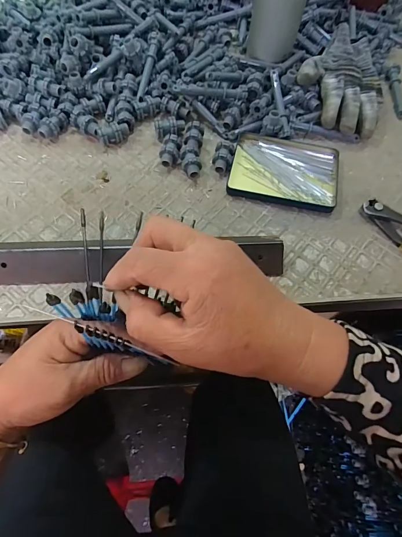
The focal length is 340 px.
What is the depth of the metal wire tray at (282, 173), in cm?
42.6
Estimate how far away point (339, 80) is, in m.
0.458
